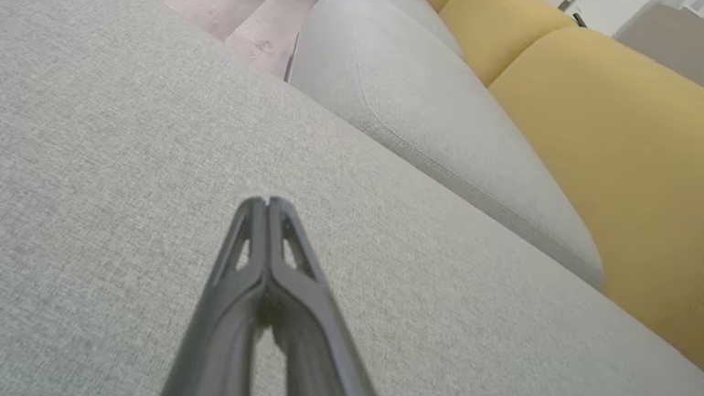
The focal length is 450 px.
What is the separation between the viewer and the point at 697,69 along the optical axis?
144.1 cm

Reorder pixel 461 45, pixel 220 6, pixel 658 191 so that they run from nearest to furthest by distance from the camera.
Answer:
pixel 658 191 < pixel 220 6 < pixel 461 45

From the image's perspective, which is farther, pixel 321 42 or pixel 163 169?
pixel 321 42

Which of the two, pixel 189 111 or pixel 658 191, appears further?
pixel 658 191

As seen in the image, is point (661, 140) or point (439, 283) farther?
point (661, 140)

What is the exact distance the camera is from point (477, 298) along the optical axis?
1.056 ft

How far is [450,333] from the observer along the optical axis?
27.1 cm

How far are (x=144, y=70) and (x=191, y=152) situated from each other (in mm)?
76

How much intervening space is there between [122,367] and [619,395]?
13.91 inches

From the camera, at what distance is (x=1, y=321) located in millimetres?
120

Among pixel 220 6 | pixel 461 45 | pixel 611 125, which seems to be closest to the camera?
pixel 611 125

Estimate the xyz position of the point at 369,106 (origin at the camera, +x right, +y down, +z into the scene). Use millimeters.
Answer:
(25, -136, 672)

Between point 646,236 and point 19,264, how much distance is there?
0.994m

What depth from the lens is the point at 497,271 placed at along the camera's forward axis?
0.378 metres

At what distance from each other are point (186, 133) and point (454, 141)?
0.548 meters

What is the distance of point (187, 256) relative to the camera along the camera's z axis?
0.183 m

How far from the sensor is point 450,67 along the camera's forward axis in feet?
3.813

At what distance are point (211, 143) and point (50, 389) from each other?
158 millimetres

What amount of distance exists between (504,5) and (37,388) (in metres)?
2.217

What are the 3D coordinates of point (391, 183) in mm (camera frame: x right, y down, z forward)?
(31, -13, 379)

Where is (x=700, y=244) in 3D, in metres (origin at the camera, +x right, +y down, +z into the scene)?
(0.557, 0.074, 0.823)

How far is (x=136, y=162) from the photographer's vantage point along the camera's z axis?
0.200 metres

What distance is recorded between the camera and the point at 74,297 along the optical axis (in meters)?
0.140
